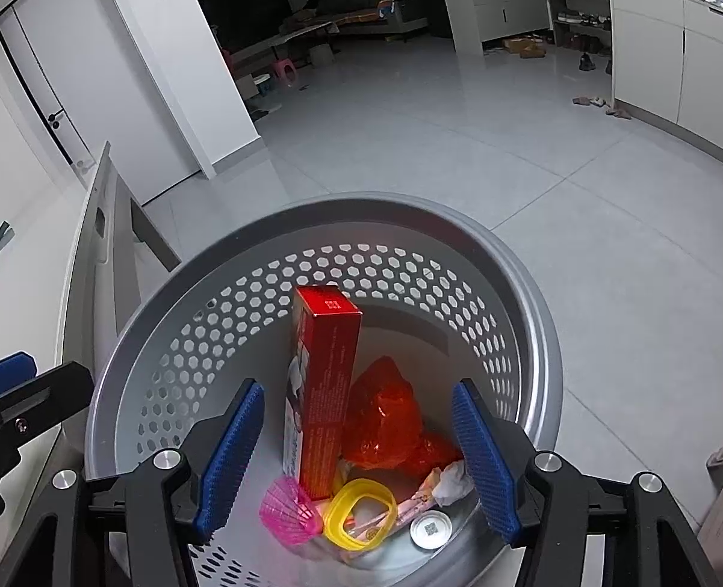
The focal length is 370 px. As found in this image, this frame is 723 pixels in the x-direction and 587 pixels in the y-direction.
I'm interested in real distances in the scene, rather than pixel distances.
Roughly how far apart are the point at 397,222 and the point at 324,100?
286.0 centimetres

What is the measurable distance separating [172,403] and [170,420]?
13 mm

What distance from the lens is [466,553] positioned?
0.296 ft

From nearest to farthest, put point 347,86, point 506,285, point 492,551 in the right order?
point 492,551, point 506,285, point 347,86

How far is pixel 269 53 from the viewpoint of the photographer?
4111 millimetres

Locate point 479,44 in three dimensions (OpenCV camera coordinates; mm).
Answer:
(1054, -2229, 2635)

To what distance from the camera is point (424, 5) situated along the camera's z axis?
3.252 m

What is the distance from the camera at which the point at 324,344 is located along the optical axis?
0.258 m

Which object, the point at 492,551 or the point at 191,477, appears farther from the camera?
the point at 492,551

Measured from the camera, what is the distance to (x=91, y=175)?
537 mm

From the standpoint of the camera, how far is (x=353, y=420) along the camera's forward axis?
0.987ft

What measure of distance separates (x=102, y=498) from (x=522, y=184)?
154.9 cm

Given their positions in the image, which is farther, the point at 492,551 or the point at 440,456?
the point at 440,456

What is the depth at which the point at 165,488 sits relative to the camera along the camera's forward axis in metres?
0.062

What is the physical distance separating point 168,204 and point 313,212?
232.7cm

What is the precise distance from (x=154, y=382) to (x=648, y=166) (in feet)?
6.224

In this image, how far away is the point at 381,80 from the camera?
2665 millimetres

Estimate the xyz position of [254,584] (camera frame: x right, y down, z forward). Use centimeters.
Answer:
(-5.7, 15.7, 14.8)

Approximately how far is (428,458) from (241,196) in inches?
72.81

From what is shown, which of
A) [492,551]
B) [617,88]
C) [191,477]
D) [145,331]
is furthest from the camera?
[617,88]

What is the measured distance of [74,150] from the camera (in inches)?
72.12

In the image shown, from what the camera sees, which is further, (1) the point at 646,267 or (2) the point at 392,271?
(1) the point at 646,267

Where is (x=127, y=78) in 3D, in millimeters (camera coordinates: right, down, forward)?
(-1505, -1408, 1741)
